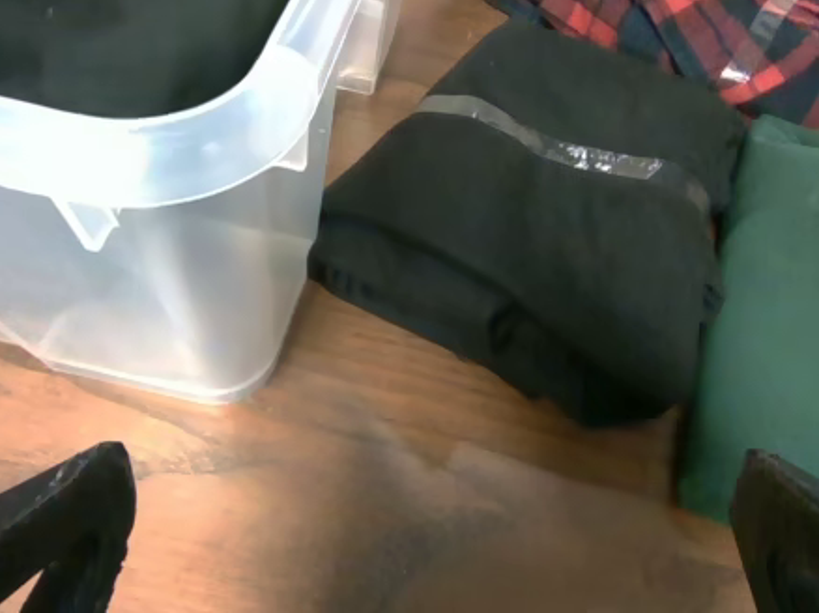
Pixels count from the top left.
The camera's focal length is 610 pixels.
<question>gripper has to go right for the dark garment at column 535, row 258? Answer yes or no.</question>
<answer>yes</answer>
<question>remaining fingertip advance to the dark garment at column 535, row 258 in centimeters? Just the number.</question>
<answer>11.2</answer>
